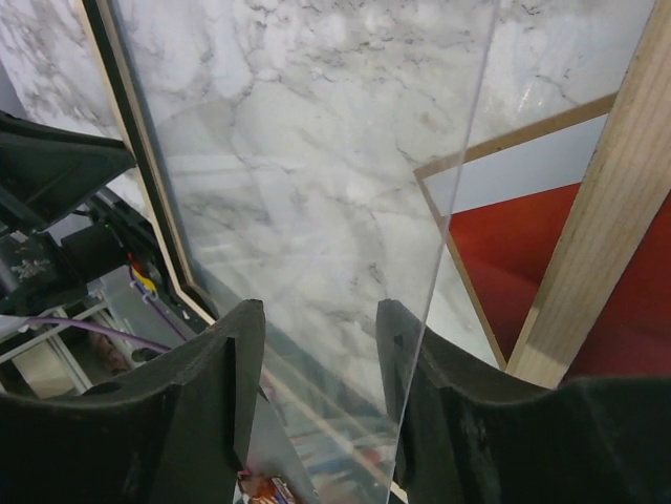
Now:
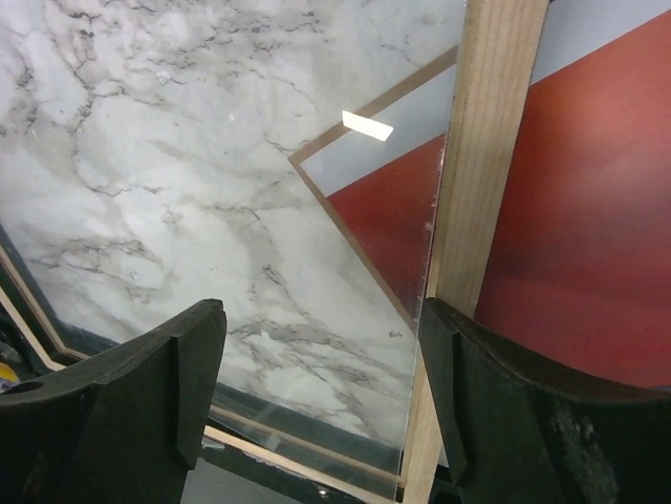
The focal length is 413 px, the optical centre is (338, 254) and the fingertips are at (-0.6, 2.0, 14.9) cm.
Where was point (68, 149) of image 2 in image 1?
[227, 121]
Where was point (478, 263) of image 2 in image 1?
[579, 329]
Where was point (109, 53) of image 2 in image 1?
[276, 44]
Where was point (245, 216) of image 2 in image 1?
[363, 214]
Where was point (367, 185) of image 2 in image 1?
[488, 214]
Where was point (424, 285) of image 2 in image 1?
[519, 331]
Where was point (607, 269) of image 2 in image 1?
out of view
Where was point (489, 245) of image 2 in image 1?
[594, 316]
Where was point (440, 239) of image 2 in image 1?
[544, 294]
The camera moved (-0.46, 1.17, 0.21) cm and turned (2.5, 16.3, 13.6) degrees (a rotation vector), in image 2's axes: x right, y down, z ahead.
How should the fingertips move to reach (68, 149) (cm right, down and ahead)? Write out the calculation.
Match in image 1: (227, 121)
Lens distortion: small
With the camera's turn undone = (227, 121) rotated by (-2.5, -16.3, -13.6) degrees = (58, 172)
Parallax in y = 172 - 149 = 23 px
Pixels from centre = 172 - 254 = -82 px
Depth = (focal length · move down - pixels from centre · move ahead) / parallax = (413 · 1.17 - (-82) · 0.21) / 23 = (483.21 - (-17.22)) / 23 = 500.43 / 23 = 21.8 cm
Right of the camera ≈ -14.5 cm
Down from the camera ≈ -5.6 cm
Offset = (right, down, depth) - fingertips = (-14.5, -5.6, 21.8) - (-0.6, 2.0, 14.9) = (-13.9, -7.6, 6.9) cm
Is that point where the fingertips would close? no
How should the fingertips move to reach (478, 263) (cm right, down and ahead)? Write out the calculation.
Match in image 1: (579, 329)
Lens distortion: small
With the camera's turn undone = (579, 329) rotated by (-2.5, -16.3, -13.6) degrees = (454, 298)
Parallax in y = 298 - 263 = 35 px
Pixels from centre = 298 - 254 = 44 px
Depth = (focal length · move down - pixels from centre · move ahead) / parallax = (413 · 1.17 - 44 · 0.21) / 35 = (483.21 - 9.24) / 35 = 473.97 / 35 = 13.5 cm
Right of the camera = (x - centre x) · depth / focal length = (478 - 338) · 13.5 / 413 = 4.6 cm
Down from the camera = (y - centre y) · depth / focal length = (263 - 254) · 13.5 / 413 = 0.3 cm
Offset = (right, down, depth) - fingertips = (4.6, 0.3, 13.5) - (-0.6, 2.0, 14.9) = (5.2, -1.7, -1.4) cm
Is that point where the fingertips would close? no
